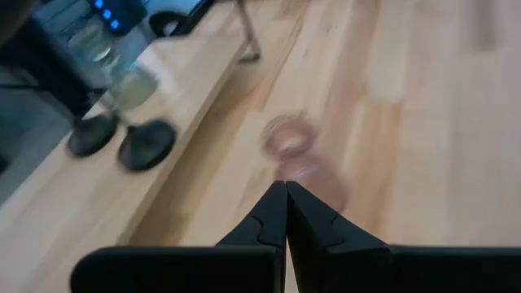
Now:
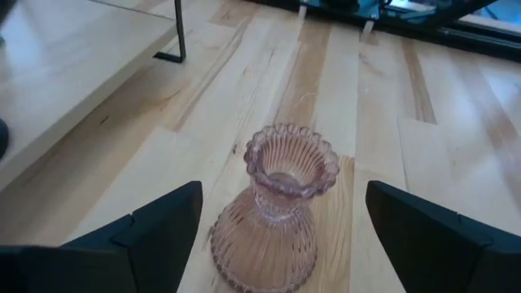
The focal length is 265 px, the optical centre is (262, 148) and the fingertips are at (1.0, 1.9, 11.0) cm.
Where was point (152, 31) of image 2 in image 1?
[231, 47]
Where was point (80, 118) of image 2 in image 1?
[205, 114]
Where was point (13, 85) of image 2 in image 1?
[170, 104]
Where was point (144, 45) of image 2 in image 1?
[228, 59]
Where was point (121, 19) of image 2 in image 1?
[211, 46]
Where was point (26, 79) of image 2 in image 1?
[175, 98]
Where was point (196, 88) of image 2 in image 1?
[271, 76]
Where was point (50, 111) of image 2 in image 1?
[190, 110]
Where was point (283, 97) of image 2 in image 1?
[339, 65]
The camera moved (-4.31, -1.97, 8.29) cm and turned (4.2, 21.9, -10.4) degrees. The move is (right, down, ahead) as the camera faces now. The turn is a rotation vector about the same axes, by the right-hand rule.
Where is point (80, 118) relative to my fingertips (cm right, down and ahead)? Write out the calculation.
Same point in image 1: (205, 114)
Lens distortion: small, but there's too little parallax to triangulate reliably
Depth ≈ 18.3 cm
Right of the camera = (x − centre x) × depth ÷ focal length = (80 − 262) × 18.3 ÷ 265 = -12.6 cm
Down from the camera = (y − centre y) × depth ÷ focal length = (118 − 148) × 18.3 ÷ 265 = -2.1 cm
Offset = (right, down, depth) − fingertips = (-12.6, -2.1, 18.3) − (1.0, 1.9, 11.0) = (-13.6, -4.0, 7.3) cm
If I closed now, would that point be between the fingertips? no
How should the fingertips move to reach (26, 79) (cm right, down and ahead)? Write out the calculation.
Same point in image 1: (175, 98)
Lens distortion: small, but there's too little parallax to triangulate reliably
Depth ≈ 18.9 cm
Right of the camera ≈ -17.1 cm
Down from the camera ≈ -5.0 cm
Offset = (right, down, depth) − fingertips = (-17.1, -5.0, 18.9) − (1.0, 1.9, 11.0) = (-18.1, -6.9, 7.9) cm
If I closed now, would that point be between the fingertips? no
